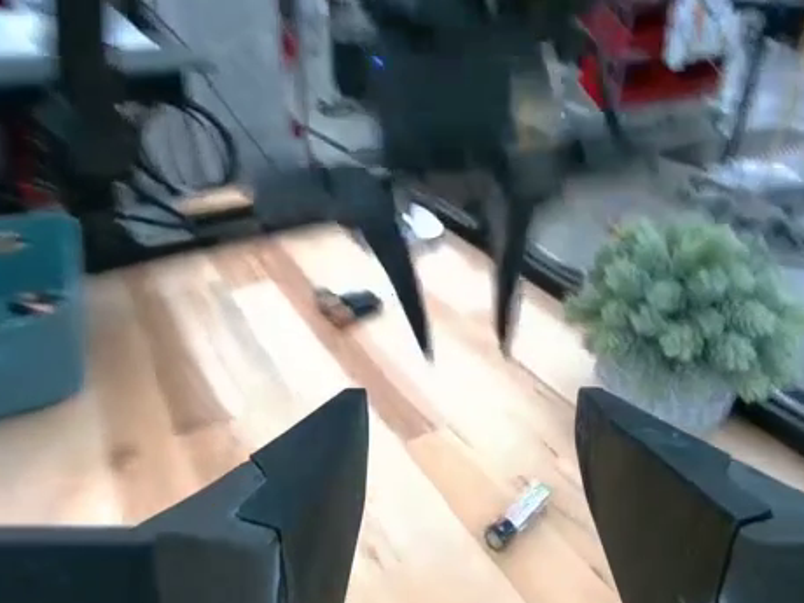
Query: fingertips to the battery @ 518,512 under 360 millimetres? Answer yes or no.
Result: yes
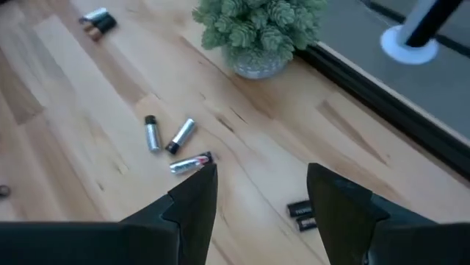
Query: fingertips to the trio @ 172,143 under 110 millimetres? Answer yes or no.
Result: no
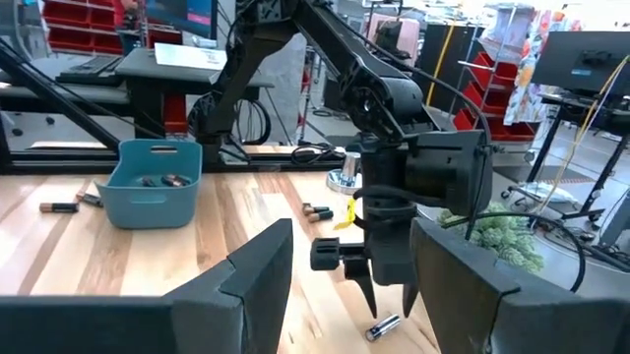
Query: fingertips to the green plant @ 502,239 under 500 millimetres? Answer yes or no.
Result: yes
